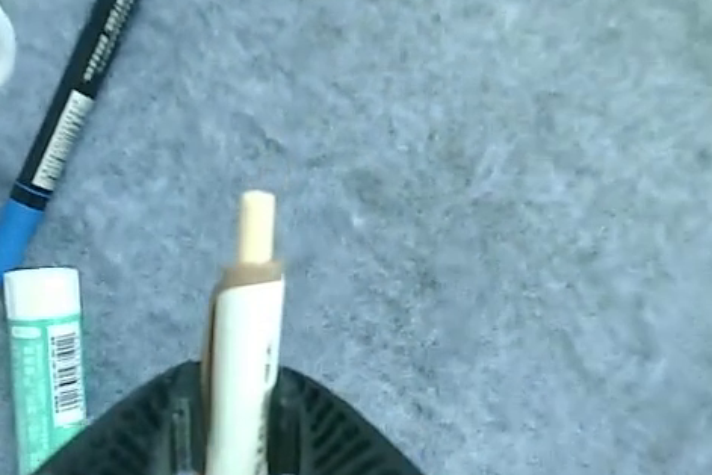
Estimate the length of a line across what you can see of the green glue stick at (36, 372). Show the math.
Physical size ≈ 1.9 cm
Endpoints: (9, 375), (81, 369)
Size in pixels = √((81 − 9)² + (375 − 369)²) = 72 px
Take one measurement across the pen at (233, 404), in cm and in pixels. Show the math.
Physical size ≈ 1.1 cm
Endpoints: (206, 402), (268, 408)
Size in pixels = √((268 − 206)² + (408 − 402)²) = 62 px
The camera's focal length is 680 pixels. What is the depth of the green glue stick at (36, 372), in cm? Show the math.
Depth = focal length × physical size ÷ size in pixels = 680 × 1.9 ÷ 72 = 17.9 cm
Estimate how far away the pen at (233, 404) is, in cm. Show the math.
Depth = focal length × physical size ÷ size in pixels = 680 × 1.1 ÷ 62 = 12.1 cm
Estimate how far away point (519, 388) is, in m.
0.196
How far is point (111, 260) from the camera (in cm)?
19.8
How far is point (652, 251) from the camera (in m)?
0.191
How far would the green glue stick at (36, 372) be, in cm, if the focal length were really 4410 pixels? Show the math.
Depth = focal length × physical size ÷ size in pixels = 4410 × 1.9 ÷ 72 = 116.4 cm
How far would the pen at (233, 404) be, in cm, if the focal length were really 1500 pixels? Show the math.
Depth = focal length × physical size ÷ size in pixels = 1500 × 1.1 ÷ 62 = 26.6 cm
